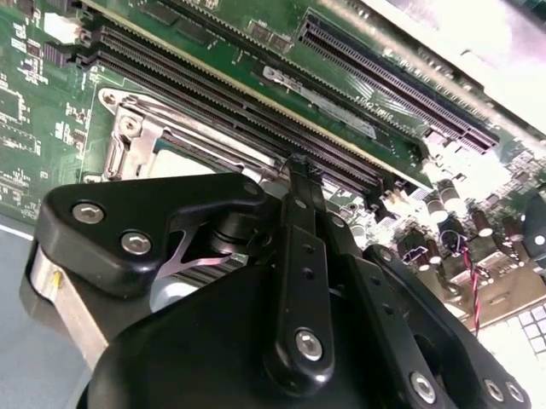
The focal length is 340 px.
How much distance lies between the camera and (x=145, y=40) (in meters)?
0.129

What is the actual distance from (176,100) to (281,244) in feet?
0.277

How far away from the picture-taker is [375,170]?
15.4cm

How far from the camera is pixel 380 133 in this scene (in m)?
0.131

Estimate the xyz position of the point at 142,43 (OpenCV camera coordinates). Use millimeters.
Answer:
(-49, -61, 128)

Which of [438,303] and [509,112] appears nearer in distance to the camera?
[438,303]

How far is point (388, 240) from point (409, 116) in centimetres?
7.6

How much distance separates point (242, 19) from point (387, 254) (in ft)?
0.324

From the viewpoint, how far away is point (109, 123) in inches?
6.16

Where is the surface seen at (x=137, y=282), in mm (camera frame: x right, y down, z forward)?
(-27, 16, 69)

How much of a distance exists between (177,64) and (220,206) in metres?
0.066

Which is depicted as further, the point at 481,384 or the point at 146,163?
the point at 146,163

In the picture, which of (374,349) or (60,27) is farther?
(60,27)

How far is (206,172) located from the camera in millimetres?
160

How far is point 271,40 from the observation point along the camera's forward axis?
124mm

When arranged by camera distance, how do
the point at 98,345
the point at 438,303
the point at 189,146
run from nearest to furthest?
the point at 98,345
the point at 438,303
the point at 189,146

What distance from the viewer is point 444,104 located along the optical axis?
126mm

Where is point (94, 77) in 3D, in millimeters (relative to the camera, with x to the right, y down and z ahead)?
(-75, -53, 142)

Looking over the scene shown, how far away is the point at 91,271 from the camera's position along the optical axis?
6.8 centimetres

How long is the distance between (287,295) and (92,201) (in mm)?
48

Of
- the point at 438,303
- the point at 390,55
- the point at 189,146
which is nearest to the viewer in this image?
the point at 438,303

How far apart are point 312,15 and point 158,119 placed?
77mm

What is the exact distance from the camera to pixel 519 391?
0.261ft
